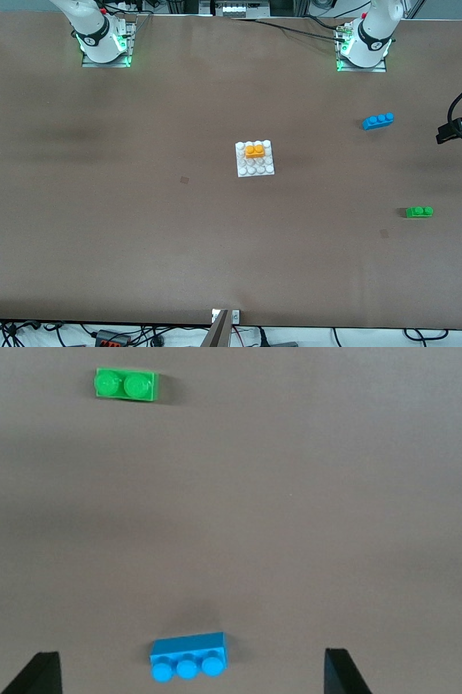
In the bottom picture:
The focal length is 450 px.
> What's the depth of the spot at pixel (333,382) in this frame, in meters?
0.514
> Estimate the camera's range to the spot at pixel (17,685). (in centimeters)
14.6
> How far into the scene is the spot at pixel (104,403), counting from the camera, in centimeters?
51.7
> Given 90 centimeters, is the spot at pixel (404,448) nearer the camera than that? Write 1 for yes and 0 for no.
1
